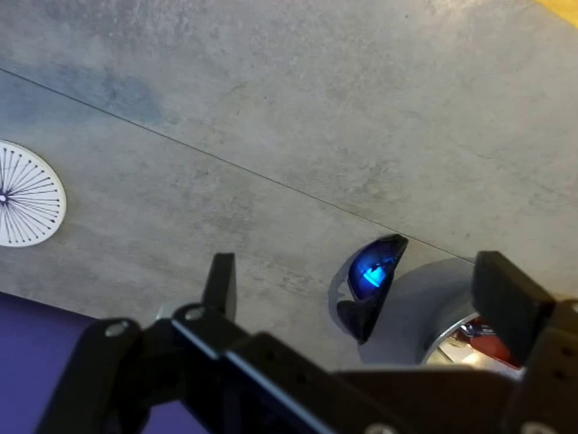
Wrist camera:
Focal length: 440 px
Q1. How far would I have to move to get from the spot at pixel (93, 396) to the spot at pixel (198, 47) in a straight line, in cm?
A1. 31.5 cm

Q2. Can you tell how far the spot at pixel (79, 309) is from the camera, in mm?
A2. 458 mm

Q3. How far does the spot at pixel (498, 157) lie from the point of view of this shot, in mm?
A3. 421 mm

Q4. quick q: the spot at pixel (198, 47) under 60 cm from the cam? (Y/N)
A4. Y

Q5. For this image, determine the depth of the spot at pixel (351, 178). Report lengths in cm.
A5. 41.6 cm

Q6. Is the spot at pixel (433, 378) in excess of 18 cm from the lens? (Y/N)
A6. N

